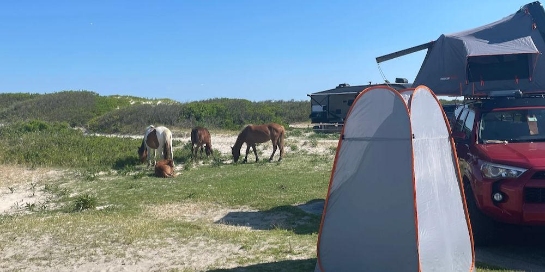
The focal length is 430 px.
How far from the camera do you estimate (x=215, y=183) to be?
11.3m

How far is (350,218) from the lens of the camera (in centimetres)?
445

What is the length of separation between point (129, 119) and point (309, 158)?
1721 cm

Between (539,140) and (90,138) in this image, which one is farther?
(90,138)

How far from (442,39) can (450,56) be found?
0.55 metres

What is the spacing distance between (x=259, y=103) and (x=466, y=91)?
119 feet

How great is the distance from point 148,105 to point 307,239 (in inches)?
1109

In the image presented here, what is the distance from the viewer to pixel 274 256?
17.4 ft

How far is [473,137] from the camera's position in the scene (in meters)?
6.13

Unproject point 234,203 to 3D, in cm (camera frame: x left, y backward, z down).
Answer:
(80, -902, 142)

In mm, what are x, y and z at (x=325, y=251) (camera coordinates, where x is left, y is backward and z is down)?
(-558, -4547, 1223)

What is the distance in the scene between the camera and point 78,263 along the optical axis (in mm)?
5328

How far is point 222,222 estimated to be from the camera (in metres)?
7.54

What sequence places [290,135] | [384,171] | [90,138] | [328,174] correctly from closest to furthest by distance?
[384,171], [328,174], [90,138], [290,135]

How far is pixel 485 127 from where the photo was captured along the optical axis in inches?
245

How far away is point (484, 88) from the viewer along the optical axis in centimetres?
747

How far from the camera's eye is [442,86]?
8.05m

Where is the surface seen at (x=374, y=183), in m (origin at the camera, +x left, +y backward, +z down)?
(-1.03, -4.33, 0.48)

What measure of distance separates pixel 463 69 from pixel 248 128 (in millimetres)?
9623

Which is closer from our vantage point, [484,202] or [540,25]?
[484,202]

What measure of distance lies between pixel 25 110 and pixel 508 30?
38670mm

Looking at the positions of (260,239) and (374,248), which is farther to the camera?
(260,239)

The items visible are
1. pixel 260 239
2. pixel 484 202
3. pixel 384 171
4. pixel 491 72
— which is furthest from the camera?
pixel 491 72
